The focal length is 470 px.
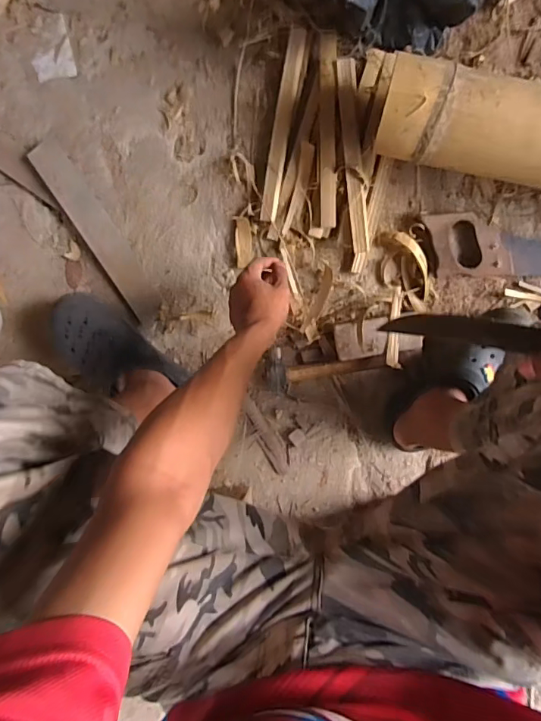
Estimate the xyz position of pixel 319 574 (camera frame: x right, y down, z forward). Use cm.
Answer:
(4.8, 20.9, 46.1)

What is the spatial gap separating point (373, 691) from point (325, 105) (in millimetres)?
708

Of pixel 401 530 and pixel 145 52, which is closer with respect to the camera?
pixel 401 530

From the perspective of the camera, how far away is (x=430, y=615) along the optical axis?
416mm

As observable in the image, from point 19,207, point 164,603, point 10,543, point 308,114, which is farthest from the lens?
point 19,207

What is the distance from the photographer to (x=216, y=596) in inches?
17.48

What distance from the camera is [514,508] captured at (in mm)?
393

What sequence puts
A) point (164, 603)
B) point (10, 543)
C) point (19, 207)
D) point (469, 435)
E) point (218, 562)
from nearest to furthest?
point (10, 543)
point (164, 603)
point (218, 562)
point (469, 435)
point (19, 207)

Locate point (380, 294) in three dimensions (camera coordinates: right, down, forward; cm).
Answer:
(17.6, -10.6, 75.4)

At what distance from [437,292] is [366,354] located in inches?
6.07

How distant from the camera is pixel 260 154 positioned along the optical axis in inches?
28.89

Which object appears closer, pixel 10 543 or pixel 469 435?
pixel 10 543

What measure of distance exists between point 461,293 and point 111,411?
55.5cm

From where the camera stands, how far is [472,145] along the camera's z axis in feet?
1.924

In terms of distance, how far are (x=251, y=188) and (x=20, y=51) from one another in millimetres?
453

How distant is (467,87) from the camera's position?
0.564 metres

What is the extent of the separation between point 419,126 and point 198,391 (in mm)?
427

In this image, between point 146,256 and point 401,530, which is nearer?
point 401,530

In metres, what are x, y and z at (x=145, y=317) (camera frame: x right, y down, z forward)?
(-0.206, -0.070, 0.778)

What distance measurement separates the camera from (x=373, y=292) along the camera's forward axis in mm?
753

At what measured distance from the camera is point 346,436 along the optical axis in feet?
2.634

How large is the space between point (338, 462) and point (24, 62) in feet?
2.768

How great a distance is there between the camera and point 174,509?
352 mm
